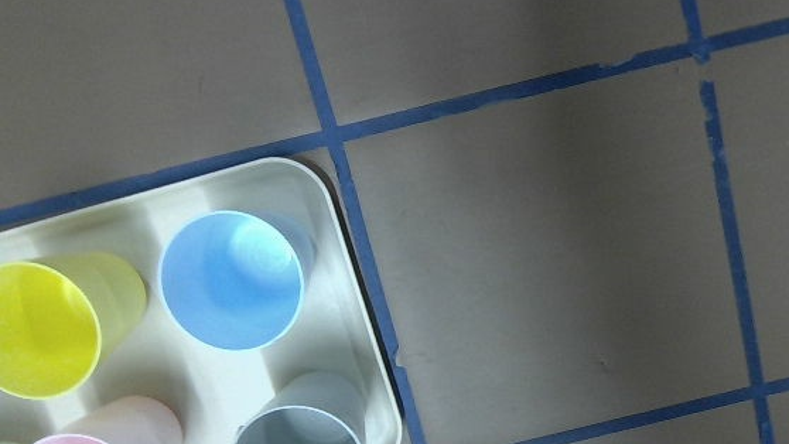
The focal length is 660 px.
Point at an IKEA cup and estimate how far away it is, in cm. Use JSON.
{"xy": [71, 306], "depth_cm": 40.2}
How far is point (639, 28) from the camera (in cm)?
41.2
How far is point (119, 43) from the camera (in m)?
0.404
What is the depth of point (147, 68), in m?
0.407
